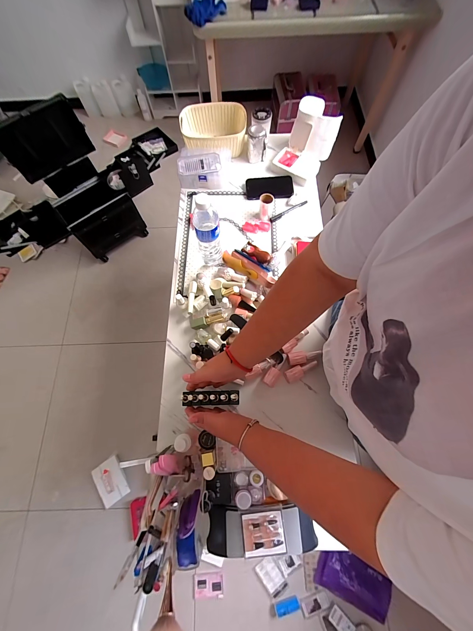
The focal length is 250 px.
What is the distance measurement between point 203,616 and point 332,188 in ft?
6.903

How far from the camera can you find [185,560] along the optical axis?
0.441 m

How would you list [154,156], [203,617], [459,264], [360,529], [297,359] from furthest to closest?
1. [154,156]
2. [203,617]
3. [297,359]
4. [360,529]
5. [459,264]

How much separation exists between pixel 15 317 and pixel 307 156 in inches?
67.08

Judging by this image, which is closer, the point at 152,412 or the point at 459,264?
the point at 459,264

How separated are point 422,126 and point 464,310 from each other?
157 millimetres

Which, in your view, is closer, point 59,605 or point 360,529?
point 360,529

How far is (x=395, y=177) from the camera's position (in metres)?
0.242

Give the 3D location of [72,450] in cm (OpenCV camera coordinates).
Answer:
(-76.5, 62.8, 116.1)

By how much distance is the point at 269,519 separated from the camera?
18.48 inches

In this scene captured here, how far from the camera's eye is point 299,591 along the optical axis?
3.390 ft

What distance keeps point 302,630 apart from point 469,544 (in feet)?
4.388

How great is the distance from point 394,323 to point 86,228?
150.5 centimetres

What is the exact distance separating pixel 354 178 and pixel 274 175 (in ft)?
3.018

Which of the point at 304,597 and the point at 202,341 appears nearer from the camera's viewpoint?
the point at 202,341

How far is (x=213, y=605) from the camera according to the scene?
1.008 metres

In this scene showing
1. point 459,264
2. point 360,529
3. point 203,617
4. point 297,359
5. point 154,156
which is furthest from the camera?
point 154,156

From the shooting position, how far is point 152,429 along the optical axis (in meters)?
1.264

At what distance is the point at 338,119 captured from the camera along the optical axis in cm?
75.3

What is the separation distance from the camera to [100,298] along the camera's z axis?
1.520 metres

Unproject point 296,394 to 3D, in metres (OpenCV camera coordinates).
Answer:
(0.144, 0.190, 0.599)

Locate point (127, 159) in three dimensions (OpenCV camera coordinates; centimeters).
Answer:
(-60.0, -85.8, 136.8)

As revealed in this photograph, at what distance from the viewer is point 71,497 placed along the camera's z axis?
3.729ft
